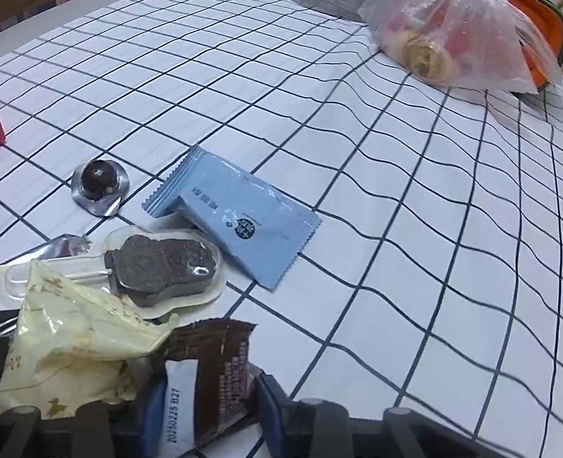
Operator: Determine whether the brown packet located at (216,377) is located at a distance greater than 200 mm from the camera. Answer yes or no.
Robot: no
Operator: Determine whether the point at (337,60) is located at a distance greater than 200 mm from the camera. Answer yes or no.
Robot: yes
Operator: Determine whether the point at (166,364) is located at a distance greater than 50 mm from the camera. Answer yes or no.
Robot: yes
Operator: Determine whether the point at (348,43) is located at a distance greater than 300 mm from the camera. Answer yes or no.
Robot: yes
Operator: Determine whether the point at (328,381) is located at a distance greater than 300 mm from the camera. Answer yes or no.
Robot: no
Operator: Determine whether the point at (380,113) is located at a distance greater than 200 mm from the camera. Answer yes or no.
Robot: yes
